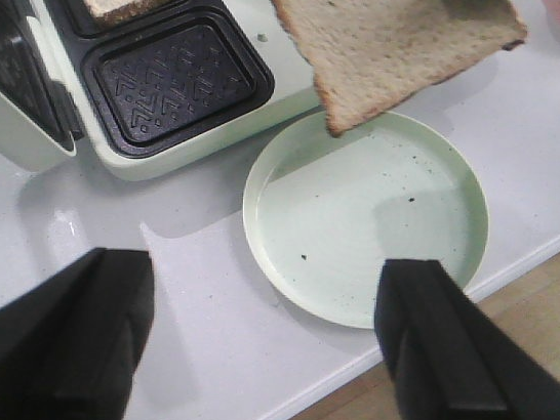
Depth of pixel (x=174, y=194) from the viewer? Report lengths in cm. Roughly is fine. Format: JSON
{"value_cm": 42}

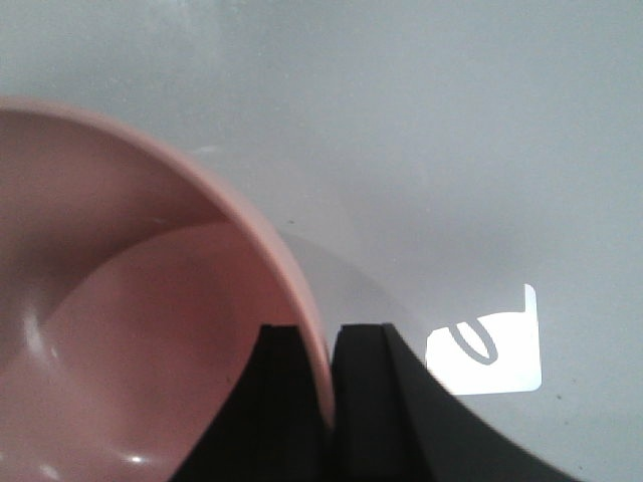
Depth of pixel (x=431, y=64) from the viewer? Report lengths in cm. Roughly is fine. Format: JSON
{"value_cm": 17}

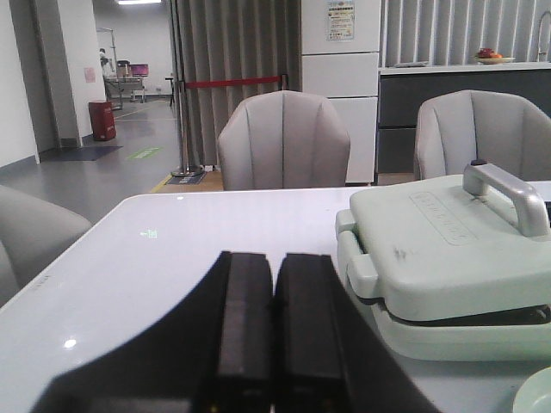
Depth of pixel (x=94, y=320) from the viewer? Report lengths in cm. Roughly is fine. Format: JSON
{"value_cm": 49}

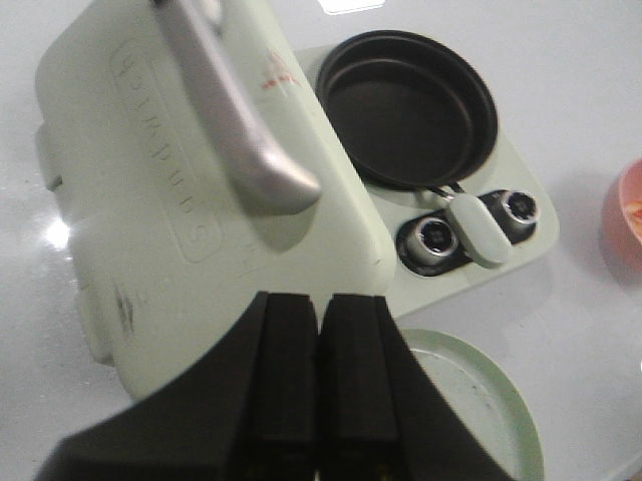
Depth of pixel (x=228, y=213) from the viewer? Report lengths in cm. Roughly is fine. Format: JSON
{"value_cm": 24}

